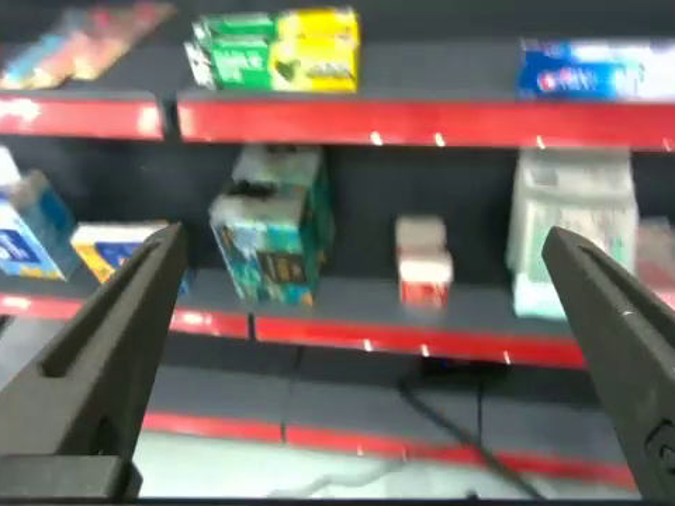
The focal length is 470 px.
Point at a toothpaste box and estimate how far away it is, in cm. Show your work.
Position in the image: (661, 70)
Edges: (645, 41), (645, 100)
Apparent size = 100 - 41 = 59 px
Physical size ≈ 4.9 cm
Depth = focal length · physical size / apparent size = 470 · 4.9 / 59 = 39.0 cm
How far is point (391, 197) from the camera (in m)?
0.882
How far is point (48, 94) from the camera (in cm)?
53.8
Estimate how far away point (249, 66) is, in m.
0.491
